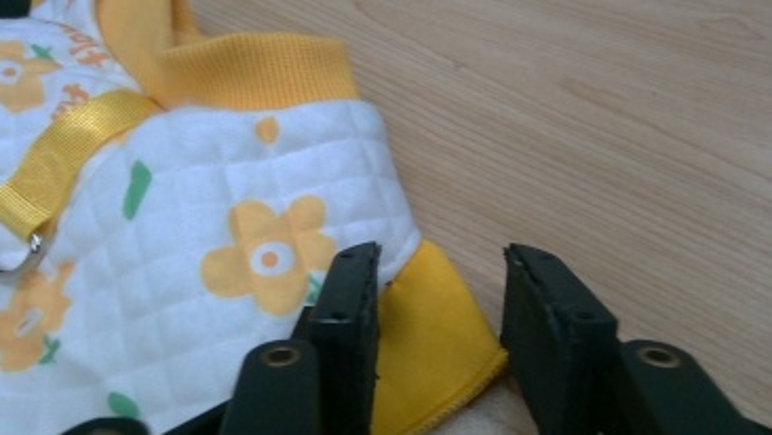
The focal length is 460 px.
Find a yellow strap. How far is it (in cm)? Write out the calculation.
Position in the image: (28, 201)
Opposite edges: (9, 227), (126, 91)
Apparent span = √((126 - 9)² + (227 - 91)²) = 179 px
True span ≈ 4.2 cm
Depth = focal length · true span / apparent span = 460 · 4.2 / 179 = 10.8 cm
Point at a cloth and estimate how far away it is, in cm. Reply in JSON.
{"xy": [222, 199], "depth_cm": 9.4}
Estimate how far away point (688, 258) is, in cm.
11.8
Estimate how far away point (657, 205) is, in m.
0.127
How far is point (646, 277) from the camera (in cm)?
11.6
